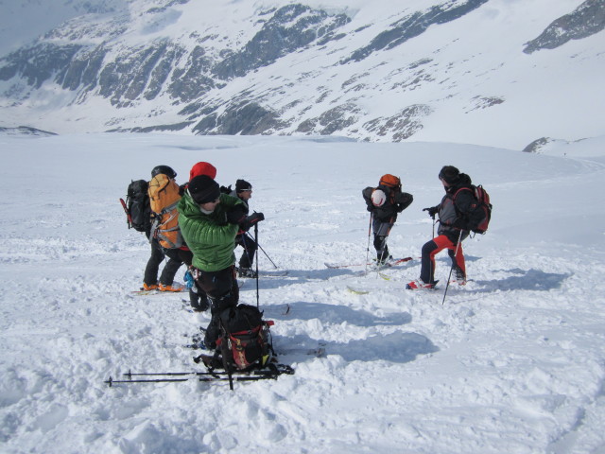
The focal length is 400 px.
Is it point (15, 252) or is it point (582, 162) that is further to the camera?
point (582, 162)

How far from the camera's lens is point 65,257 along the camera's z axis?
27.4ft

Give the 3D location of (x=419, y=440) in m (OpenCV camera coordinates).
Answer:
(0.82, 1.50, 2.79)

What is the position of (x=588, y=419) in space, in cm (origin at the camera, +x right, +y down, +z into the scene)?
(206, 139, 287)

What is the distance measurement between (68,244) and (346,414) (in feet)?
28.3

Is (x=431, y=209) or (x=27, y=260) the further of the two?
(x=27, y=260)

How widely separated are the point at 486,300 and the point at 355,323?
1.87m

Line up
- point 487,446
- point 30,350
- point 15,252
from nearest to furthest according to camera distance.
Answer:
point 487,446 < point 30,350 < point 15,252

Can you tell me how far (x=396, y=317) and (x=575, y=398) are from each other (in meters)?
2.11

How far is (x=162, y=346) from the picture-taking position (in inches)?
167

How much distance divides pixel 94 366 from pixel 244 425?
5.47ft

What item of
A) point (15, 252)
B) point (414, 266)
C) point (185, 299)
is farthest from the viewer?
point (15, 252)

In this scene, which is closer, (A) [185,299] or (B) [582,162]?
(A) [185,299]

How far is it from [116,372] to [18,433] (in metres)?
0.87

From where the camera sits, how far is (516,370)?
11.5ft

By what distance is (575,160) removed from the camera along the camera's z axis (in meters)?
24.1

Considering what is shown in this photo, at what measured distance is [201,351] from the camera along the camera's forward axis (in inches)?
164

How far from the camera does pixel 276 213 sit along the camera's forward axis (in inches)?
502

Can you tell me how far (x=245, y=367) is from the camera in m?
3.64

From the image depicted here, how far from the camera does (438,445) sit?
274 cm

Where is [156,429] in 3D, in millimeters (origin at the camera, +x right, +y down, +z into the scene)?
(-1087, 1509, 2961)

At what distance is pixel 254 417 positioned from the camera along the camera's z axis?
122 inches

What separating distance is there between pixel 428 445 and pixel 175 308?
3626 mm
